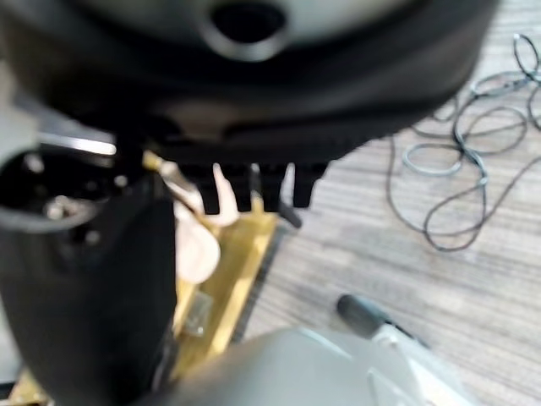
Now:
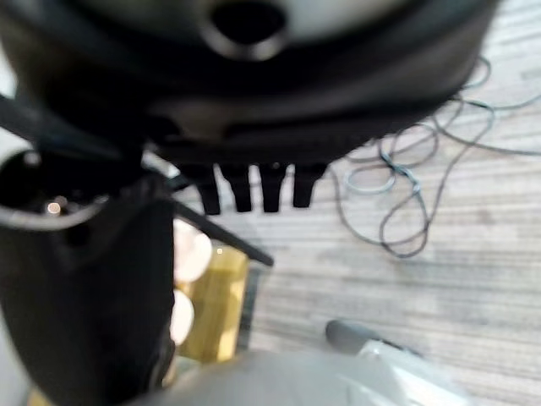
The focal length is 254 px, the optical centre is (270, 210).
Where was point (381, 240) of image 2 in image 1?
[424, 228]
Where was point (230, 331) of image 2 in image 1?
[246, 279]
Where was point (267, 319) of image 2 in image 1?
[282, 277]
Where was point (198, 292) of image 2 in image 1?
[225, 237]
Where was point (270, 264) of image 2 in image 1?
[298, 226]
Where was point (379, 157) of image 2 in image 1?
[450, 136]
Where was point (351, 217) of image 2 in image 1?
[398, 197]
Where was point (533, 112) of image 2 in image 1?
out of view
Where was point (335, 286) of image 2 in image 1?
[359, 261]
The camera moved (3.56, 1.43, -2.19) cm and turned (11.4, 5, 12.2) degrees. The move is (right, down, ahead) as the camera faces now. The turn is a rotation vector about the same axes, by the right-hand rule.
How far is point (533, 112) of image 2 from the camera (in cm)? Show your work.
Match in image 1: out of view, so can't triangulate
Depth ~ 51.9 cm
